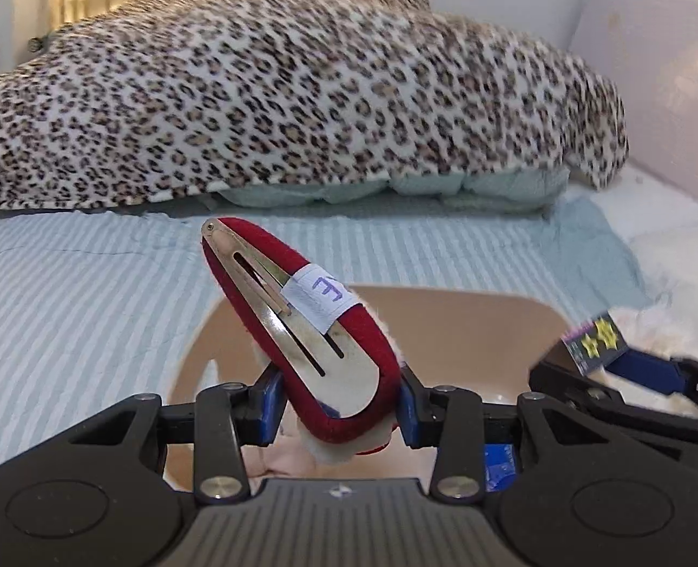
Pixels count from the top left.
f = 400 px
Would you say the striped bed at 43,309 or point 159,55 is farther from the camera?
point 159,55

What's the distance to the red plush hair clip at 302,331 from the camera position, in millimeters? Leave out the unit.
134

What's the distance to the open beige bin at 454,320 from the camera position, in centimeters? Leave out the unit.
35.1

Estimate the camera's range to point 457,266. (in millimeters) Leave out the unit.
572

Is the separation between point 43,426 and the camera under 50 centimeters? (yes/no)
yes

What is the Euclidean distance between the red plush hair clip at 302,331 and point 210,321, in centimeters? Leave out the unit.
18.5

